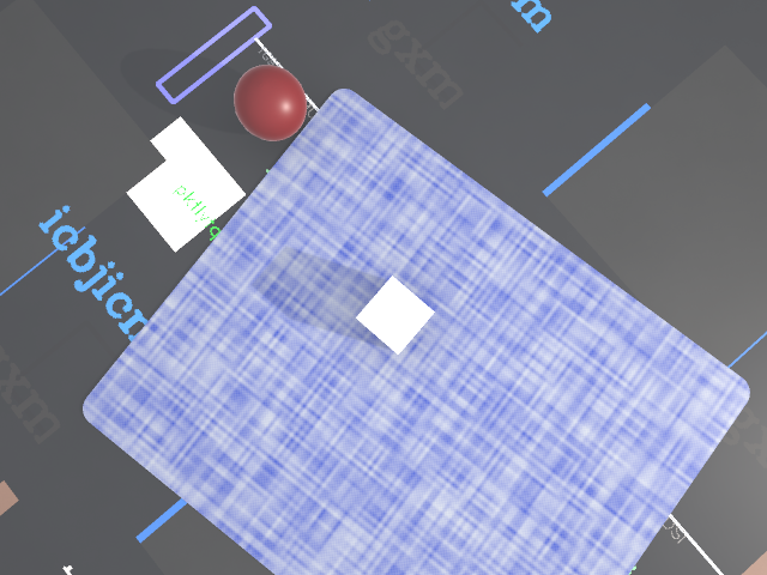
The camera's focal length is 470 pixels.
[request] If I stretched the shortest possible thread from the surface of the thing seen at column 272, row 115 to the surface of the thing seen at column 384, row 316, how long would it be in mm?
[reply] 99mm
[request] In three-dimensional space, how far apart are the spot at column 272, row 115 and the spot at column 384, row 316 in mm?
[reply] 121mm
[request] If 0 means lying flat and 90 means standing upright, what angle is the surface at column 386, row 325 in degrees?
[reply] 0 deg
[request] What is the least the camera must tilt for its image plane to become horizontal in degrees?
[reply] 5 deg
